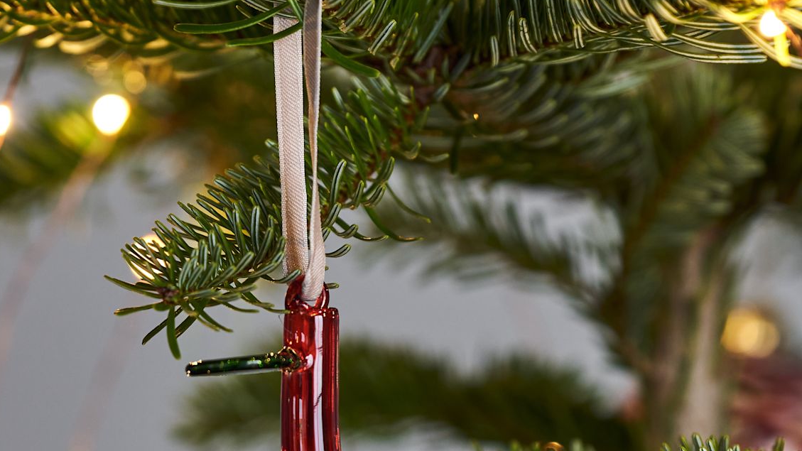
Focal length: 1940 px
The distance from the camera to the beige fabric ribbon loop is 36.7 cm.
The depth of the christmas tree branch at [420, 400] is 60.4 cm.
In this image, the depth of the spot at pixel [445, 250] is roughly 56.9 cm.
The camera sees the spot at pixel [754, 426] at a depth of 65.8 cm.
